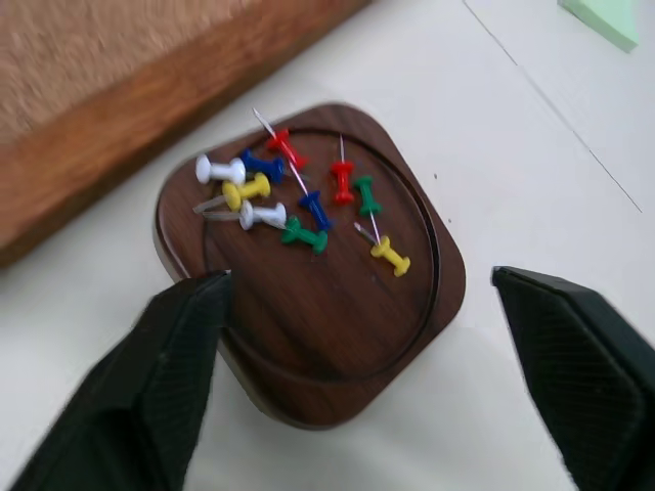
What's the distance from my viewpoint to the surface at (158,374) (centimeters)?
6.1 centimeters
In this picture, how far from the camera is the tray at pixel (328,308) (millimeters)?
131 millimeters
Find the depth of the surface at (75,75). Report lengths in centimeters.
11.0 centimeters
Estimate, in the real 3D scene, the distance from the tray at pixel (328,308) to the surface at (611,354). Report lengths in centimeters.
8.1 centimeters
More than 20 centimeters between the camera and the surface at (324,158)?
no
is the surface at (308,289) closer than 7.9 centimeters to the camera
no
